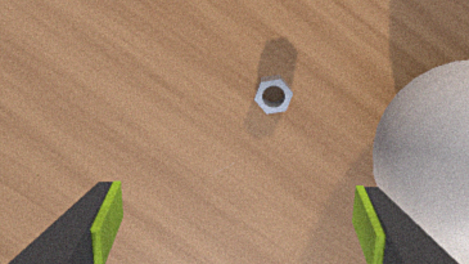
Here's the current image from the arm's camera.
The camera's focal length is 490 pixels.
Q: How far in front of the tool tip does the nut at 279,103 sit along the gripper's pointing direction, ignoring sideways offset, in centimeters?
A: ~6.0 cm
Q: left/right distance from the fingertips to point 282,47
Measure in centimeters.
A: Right by 1.6 cm
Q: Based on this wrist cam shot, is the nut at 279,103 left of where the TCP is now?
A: No
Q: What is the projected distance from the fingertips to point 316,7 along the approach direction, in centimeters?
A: ~6.5 cm
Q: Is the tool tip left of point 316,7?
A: Yes
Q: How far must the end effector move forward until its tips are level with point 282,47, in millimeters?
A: ~65 mm
